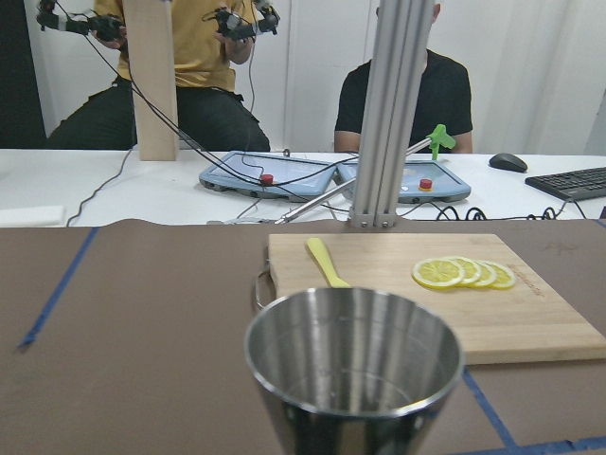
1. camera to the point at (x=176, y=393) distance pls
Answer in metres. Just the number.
0.368
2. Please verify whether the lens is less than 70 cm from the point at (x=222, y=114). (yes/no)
No.
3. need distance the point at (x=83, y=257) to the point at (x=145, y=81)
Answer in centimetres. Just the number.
69.7
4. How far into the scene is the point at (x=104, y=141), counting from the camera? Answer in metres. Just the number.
1.335
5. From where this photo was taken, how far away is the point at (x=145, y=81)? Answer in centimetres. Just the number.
110.0
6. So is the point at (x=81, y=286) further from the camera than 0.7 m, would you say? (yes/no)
No.
